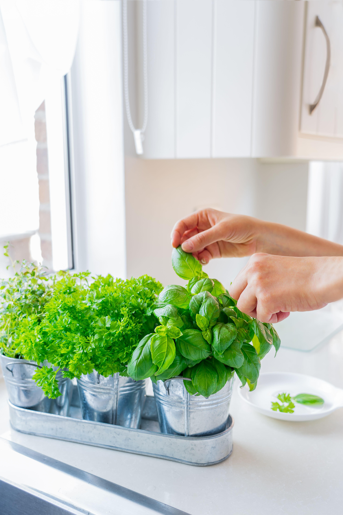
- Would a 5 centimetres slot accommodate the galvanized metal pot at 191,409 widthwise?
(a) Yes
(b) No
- b
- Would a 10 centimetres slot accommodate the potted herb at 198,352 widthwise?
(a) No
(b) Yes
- a
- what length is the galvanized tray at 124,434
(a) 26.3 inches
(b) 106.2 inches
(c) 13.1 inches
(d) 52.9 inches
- c
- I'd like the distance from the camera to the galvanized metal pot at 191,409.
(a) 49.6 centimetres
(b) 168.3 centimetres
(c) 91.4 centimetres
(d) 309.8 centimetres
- c
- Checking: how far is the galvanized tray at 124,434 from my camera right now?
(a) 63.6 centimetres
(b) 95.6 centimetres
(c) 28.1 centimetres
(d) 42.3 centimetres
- b
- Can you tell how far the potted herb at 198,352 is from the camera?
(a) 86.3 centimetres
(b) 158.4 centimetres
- a
